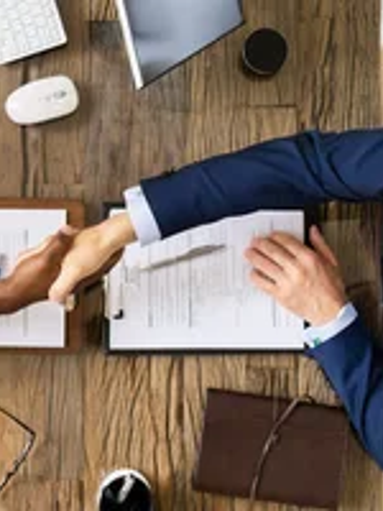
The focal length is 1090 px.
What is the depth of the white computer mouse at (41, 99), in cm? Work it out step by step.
Edges: (3, 111), (78, 90)
Actual span ≈ 10.8 cm
Span in the image = √((78 - 3)² + (111 - 90)²) = 78 px
Depth = focal length × actual span / span in the image = 1090 × 10.8 / 78 = 150.9 cm
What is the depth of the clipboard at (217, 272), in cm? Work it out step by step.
Edges: (105, 324), (304, 324)
Actual span ≈ 27.8 cm
Span in the image = 304 - 105 = 199 px
Depth = focal length × actual span / span in the image = 1090 × 27.8 / 199 = 152.3 cm
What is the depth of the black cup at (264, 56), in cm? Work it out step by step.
Edges: (264, 27), (264, 78)
Actual span ≈ 7.2 cm
Span in the image = 78 - 27 = 51 px
Depth = focal length × actual span / span in the image = 1090 × 7.2 / 51 = 153.9 cm
